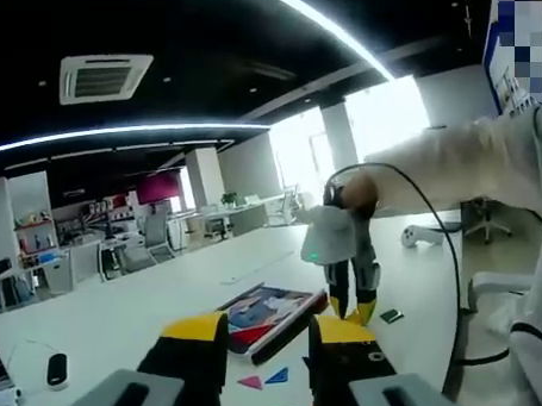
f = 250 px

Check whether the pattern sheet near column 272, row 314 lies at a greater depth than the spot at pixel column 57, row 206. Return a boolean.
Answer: false
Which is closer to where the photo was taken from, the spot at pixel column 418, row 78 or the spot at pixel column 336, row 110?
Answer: spot at pixel column 418, row 78
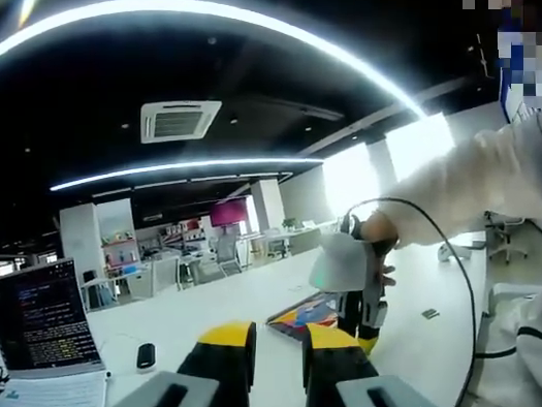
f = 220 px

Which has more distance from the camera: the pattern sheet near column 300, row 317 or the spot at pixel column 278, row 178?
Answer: spot at pixel column 278, row 178
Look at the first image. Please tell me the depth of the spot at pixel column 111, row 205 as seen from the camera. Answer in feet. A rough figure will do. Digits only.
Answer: 15
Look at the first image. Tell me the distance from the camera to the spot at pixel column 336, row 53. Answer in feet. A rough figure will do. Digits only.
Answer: 10
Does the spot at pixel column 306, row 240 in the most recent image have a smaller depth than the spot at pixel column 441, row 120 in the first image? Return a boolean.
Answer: false
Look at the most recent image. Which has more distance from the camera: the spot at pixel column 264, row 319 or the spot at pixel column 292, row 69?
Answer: spot at pixel column 292, row 69
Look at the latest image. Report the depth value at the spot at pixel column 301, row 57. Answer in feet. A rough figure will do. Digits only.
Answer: 7
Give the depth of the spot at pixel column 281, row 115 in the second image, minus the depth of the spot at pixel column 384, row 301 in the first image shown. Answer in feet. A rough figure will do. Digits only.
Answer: 9
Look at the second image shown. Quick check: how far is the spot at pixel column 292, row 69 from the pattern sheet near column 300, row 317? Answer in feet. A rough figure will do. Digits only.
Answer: 9
